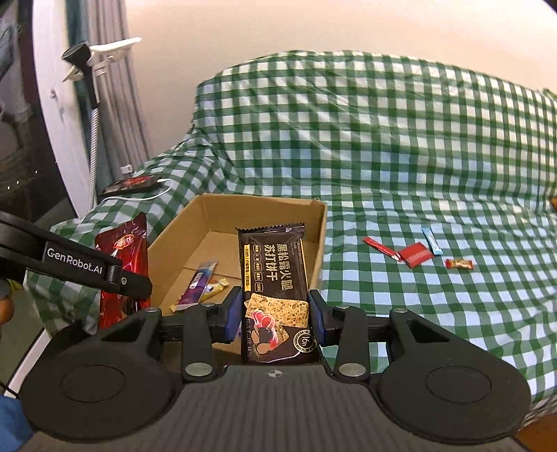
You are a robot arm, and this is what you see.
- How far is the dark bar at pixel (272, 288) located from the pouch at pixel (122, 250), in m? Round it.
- Close to 0.15 metres.
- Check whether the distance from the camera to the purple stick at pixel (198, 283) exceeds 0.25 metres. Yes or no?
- yes
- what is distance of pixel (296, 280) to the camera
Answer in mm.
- The camera is 144 millimetres from pixel (296, 280).
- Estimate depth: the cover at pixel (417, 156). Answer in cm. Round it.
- Somewhere near 66 centimetres.
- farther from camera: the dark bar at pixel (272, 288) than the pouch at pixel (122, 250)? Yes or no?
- no
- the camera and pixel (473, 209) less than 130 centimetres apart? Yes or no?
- yes
